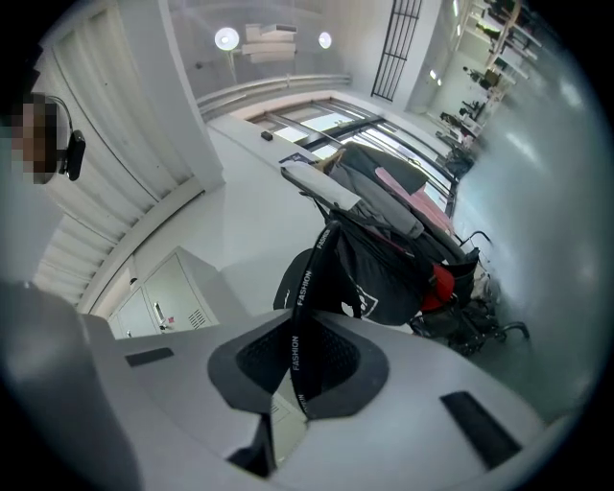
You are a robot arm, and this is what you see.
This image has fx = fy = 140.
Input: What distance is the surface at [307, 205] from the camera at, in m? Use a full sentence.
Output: The depth of the surface at [307, 205] is 1.316 meters.
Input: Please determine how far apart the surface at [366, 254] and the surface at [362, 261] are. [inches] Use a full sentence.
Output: The distance of the surface at [366, 254] from the surface at [362, 261] is about 1.1 inches.
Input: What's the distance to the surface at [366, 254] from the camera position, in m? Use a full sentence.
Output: The surface at [366, 254] lies at roughly 0.455 meters from the camera.
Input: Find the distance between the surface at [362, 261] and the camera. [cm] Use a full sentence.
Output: The depth of the surface at [362, 261] is 45.4 centimeters.
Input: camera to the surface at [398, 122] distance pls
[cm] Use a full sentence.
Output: The surface at [398, 122] appears at a camera distance of 302.0 centimeters.
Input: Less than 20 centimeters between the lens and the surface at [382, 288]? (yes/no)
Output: no
